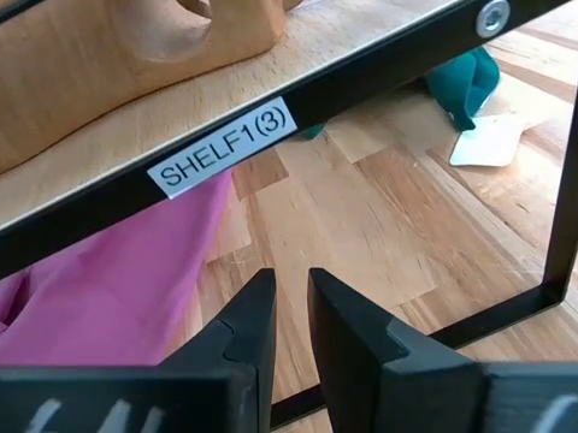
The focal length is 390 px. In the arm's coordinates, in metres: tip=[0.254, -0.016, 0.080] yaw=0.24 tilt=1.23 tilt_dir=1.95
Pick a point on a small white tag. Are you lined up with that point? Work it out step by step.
Small white tag: at (487, 144)
Where the gripper would land if lowered vertically: (295, 282)
Offset right in the picture ≈ 0.109 m
Offset up in the picture ≈ 0.141 m
Picture right, in the arm's axes = (cos(yaw), sin(yaw)) = (cos(0.24), sin(0.24)) = (0.971, 0.238)
Picture up, in the arm's axes = (-sin(yaw), cos(yaw)) = (-0.238, 0.971)
Move = offset right * picture right + offset up * picture up = 0.109 * (0.971, 0.238) + 0.141 * (-0.238, 0.971) = (0.072, 0.163) m
Goal = tip + move = (0.254, -0.016) + (0.072, 0.163) = (0.326, 0.147) m
Length of the move = sqrt(0.072^2 + 0.163^2) = 0.178 m
Lined up (within 0.02 m)? 0.178 >= 0.02, so no
